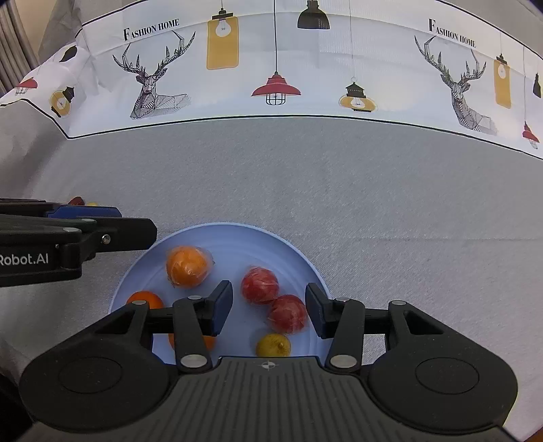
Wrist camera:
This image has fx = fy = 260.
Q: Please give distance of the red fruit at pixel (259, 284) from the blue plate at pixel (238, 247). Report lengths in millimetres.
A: 48 mm
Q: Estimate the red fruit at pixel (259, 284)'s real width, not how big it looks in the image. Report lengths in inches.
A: 1.2 in
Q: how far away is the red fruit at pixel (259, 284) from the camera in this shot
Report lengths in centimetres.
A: 20.3 cm
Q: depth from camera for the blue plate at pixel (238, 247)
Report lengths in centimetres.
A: 23.7 cm
